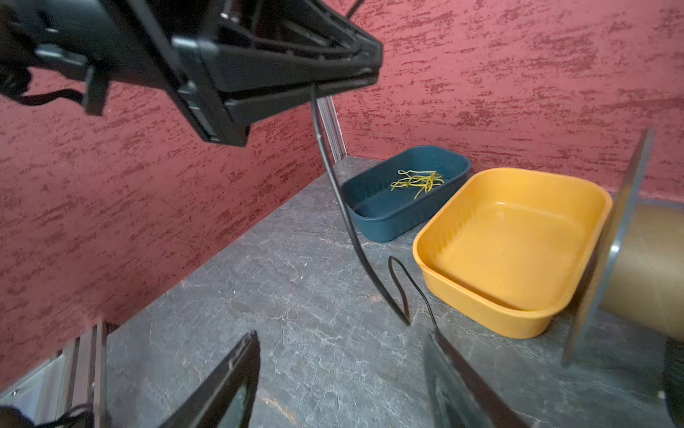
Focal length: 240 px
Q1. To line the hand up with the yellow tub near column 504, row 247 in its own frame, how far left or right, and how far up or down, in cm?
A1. 25.3 right, then 12.4 down

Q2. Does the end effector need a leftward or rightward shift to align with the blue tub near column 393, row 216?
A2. right

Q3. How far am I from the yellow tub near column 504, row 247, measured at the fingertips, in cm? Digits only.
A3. 36.4

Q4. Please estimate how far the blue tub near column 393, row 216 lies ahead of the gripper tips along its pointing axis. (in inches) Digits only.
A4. 11.3

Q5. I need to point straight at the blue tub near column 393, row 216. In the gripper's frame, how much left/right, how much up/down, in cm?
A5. 9.5 right, then 10.3 down

